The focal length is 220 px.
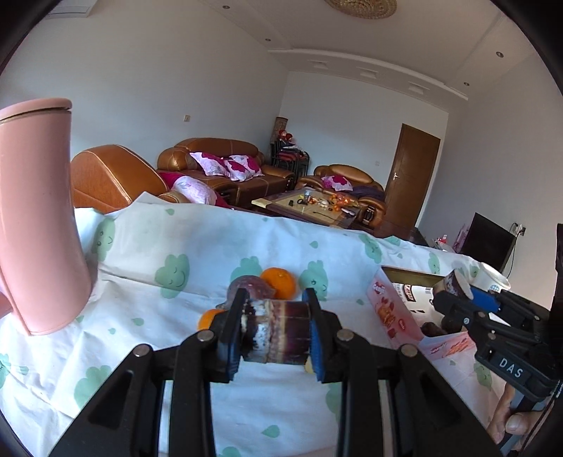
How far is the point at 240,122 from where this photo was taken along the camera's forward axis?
3277mm

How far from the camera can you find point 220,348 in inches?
2.79

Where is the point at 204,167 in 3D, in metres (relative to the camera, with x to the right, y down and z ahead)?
(-0.770, -0.800, 2.180)

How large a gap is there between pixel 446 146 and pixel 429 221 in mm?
1642

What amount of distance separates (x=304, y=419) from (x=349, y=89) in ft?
16.38

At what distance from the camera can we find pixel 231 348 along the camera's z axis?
0.234 feet

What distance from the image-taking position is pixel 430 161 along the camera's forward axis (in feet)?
11.07

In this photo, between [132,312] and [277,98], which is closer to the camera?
[132,312]

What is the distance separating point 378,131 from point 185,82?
362.2cm

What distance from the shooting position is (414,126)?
3.27 meters

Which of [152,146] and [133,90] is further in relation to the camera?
[152,146]

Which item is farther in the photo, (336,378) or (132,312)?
(132,312)

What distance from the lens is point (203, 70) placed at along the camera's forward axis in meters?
2.08

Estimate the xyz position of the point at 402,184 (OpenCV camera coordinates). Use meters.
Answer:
(2.630, -1.156, 3.797)

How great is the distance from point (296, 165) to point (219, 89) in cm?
203.3

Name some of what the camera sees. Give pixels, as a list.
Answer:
- passion fruit (250, 287)

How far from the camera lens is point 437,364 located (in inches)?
7.27

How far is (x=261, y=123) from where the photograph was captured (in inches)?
150.21
